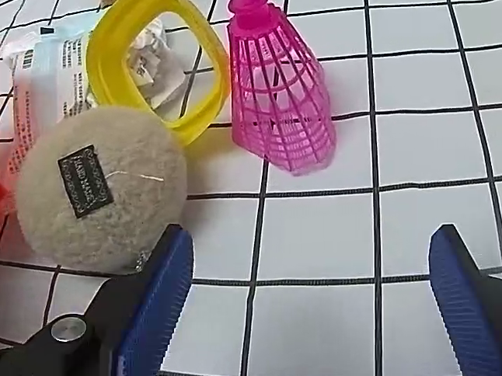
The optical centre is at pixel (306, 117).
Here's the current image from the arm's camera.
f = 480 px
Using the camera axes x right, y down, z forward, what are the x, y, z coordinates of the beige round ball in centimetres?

-6.2, 1.1, 16.7

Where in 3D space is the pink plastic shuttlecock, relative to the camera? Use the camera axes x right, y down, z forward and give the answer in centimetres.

-1.2, -1.0, 18.3

